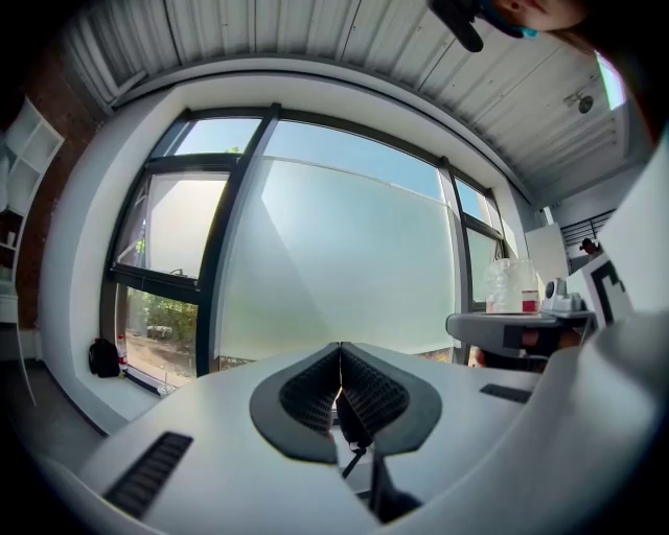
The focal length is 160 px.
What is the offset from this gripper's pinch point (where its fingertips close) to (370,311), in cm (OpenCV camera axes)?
(19.0, 21.9, 79.3)

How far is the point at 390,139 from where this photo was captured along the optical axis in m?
1.179

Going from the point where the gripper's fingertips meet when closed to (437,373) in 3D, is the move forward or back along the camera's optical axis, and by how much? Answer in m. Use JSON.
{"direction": "back", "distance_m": 0.053}

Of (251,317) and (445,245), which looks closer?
(251,317)

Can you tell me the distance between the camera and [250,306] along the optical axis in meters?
0.754

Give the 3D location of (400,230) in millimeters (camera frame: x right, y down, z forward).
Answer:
(449, -249, 1054)

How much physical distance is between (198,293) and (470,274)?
1775 millimetres

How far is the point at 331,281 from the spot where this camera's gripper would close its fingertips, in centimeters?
77.1

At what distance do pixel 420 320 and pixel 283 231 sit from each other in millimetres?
1048

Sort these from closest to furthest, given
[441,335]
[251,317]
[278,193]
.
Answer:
[251,317]
[278,193]
[441,335]

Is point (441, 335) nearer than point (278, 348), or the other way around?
point (278, 348)

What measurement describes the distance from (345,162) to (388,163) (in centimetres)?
39.3

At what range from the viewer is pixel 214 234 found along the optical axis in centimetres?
66.7

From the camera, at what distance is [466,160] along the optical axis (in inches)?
47.97

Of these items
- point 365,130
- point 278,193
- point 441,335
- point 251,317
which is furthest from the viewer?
point 365,130

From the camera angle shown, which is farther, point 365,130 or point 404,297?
point 365,130

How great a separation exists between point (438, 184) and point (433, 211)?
1.320 ft

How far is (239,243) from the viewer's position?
0.793 metres

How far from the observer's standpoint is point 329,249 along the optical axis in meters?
0.908

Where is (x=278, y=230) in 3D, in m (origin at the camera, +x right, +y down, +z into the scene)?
(-0.331, -0.201, 0.856)

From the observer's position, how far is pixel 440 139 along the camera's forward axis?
1083 millimetres

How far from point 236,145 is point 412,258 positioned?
1.528m

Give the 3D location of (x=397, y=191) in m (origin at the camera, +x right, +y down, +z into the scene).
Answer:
(0.468, -0.572, 1.111)

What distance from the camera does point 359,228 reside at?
976 millimetres

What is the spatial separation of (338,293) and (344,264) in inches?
6.57

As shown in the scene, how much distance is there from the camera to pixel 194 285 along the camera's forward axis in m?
0.624

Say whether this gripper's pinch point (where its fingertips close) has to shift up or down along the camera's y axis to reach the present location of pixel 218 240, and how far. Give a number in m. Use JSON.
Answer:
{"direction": "up", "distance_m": 0.176}
